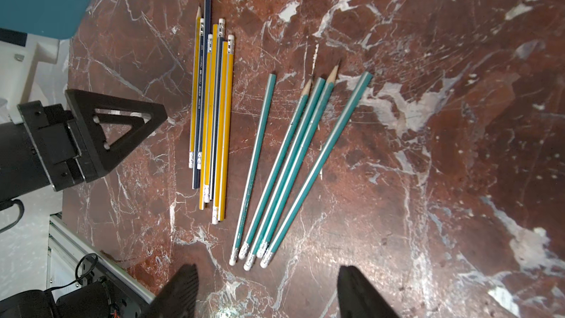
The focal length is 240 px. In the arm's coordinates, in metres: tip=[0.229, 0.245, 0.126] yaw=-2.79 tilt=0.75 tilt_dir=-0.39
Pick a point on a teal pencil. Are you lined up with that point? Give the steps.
Teal pencil: pixel (366, 77)
Spot straight below the gripper: (353, 206)
Error right in the picture ≈ 0.011 m
Error up in the picture ≈ 0.094 m
Picture right, in the arm's axes = (cos(yaw), sin(yaw)) = (cos(-2.79), sin(-2.79)) = (-0.939, -0.344)
Picture up, in the arm's axes = (-sin(yaw), cos(yaw)) = (0.344, -0.939)
Move = error right × picture right + error up × picture up = 0.011 × (-0.939, -0.344) + 0.094 × (0.344, -0.939) = (0.022, -0.092) m
Goal = tip + move = (0.229, 0.245) + (0.022, -0.092) = (0.251, 0.153) m
Distance to move = √(0.022² + (-0.092)²) = 0.095 m
Lined up (within 0.02 m)? 0.095 ≥ 0.02, so no
